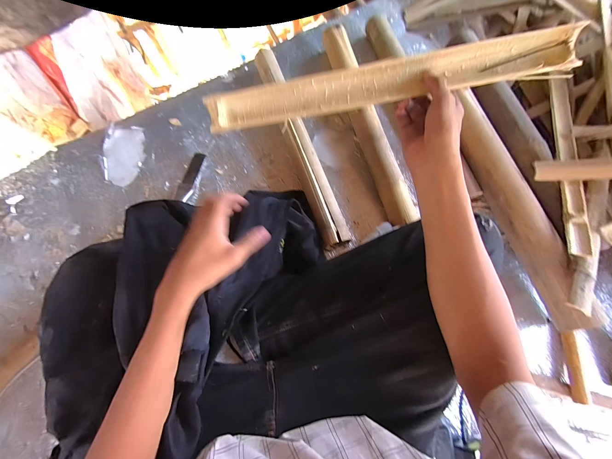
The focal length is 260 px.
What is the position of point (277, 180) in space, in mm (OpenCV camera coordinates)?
(-68, -115, 620)

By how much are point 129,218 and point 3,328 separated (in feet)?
1.33

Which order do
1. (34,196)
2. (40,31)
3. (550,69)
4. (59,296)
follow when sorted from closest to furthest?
(550,69), (59,296), (34,196), (40,31)

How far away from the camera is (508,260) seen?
542mm

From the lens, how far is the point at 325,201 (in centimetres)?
55.1

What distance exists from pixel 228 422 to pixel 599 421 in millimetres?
613

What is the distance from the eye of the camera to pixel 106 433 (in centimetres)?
29.6

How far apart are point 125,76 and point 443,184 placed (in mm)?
1253

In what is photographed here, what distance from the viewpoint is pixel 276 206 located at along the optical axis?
1.656 ft

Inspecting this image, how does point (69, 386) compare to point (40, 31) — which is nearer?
point (69, 386)

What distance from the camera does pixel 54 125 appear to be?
3.602 feet

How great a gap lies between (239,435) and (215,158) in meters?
0.55

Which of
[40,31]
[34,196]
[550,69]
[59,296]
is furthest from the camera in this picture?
[40,31]

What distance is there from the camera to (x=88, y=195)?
623 millimetres

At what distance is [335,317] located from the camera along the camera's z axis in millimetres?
399

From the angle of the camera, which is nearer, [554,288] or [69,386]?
[69,386]

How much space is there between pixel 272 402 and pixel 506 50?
587mm

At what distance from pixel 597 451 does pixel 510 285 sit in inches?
11.09

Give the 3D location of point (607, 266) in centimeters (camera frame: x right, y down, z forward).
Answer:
(59.8, 7.3, 51.8)

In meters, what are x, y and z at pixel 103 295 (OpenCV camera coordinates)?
(-0.326, 0.107, 0.422)

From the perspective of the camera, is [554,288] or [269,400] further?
[554,288]

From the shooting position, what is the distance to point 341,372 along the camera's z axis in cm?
36.3

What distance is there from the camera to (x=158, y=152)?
2.115 ft
